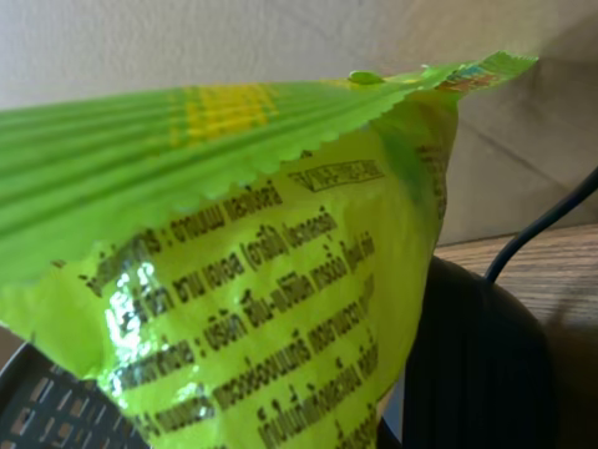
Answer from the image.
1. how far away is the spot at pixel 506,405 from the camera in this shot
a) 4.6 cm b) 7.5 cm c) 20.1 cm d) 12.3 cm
d)
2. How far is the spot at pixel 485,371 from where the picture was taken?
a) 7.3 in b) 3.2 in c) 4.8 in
c)
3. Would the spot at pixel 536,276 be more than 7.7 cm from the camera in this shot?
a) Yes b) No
a)
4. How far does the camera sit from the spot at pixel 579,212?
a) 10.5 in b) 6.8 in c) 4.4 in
b)
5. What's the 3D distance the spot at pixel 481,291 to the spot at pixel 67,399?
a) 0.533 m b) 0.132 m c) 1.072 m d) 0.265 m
a)
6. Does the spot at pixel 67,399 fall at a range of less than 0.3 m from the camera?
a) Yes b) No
b)
